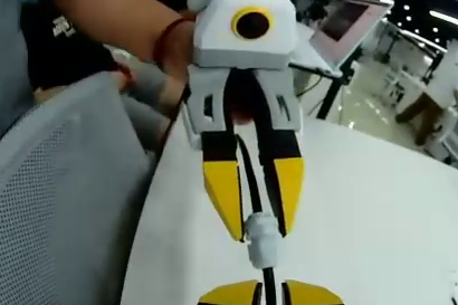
How long is the gland in millimetres?
33

Estimate the gland's real width, not how big it looks in the image. In millimetres, please.
20

